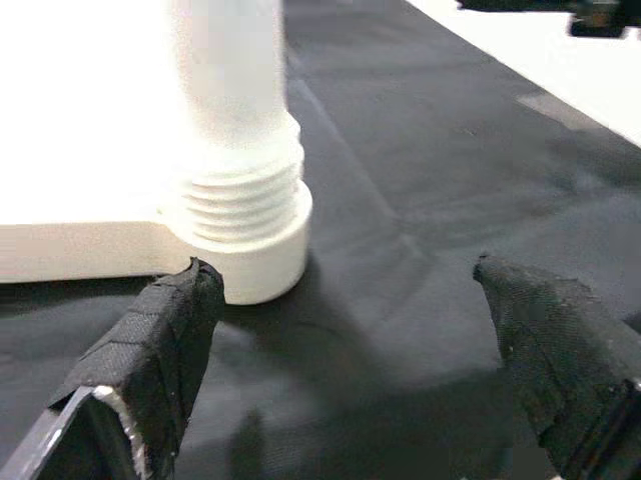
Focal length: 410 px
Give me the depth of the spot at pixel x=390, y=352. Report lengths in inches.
Its depth is about 6.6 inches.

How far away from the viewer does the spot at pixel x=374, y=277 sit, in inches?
The camera is 7.8 inches from the spot at pixel x=374, y=277.

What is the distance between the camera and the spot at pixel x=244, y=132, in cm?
I'd estimate 13.1 centimetres.

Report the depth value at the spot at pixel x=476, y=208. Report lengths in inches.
The spot at pixel x=476, y=208 sits about 9.6 inches away.

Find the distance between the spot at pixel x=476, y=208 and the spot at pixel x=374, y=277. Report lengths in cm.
Estimated: 8.9 centimetres.

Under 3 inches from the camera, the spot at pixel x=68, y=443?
yes

